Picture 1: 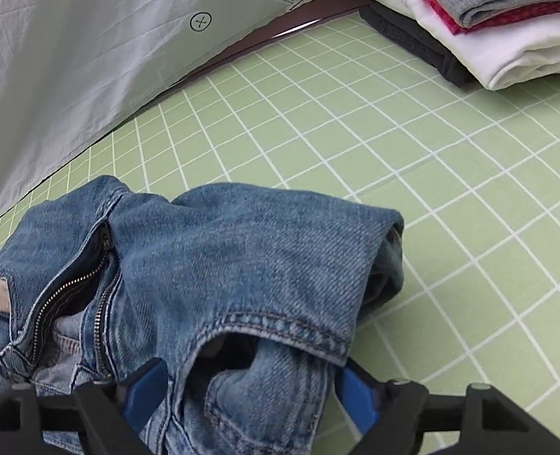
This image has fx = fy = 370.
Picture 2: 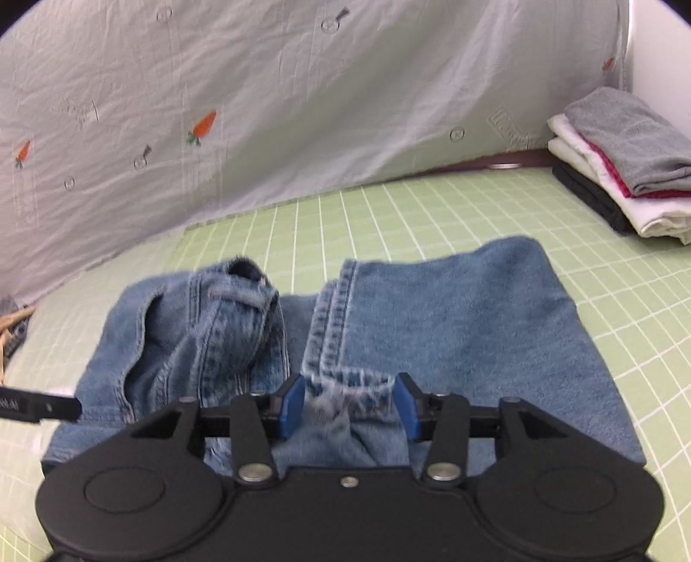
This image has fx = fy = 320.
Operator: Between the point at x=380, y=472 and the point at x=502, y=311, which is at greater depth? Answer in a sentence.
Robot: When the point at x=380, y=472 and the point at x=502, y=311 are compared by camera distance, the farther is the point at x=502, y=311.
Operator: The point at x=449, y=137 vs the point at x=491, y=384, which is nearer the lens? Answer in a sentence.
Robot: Comparing the point at x=449, y=137 and the point at x=491, y=384, the smaller distance from the camera belongs to the point at x=491, y=384.
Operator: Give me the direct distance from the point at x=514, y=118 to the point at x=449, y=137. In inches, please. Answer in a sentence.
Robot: The distance from the point at x=514, y=118 to the point at x=449, y=137 is 5.6 in.
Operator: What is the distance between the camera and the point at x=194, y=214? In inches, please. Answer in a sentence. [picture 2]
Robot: The distance between the lens and the point at x=194, y=214 is 21.0 in.
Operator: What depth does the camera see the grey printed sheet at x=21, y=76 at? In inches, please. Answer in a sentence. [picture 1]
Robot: From the lens, the grey printed sheet at x=21, y=76 is about 14.6 in away.
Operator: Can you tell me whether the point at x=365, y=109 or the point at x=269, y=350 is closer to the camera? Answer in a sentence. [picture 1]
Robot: The point at x=365, y=109 and the point at x=269, y=350 differ in depth, and the closer of them is the point at x=269, y=350.
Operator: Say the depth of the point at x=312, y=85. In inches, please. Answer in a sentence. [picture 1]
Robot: The depth at the point at x=312, y=85 is 15.2 in.
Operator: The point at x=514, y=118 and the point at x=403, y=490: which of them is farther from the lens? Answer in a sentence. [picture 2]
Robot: Looking at the point at x=514, y=118 and the point at x=403, y=490, the one further back is the point at x=514, y=118.
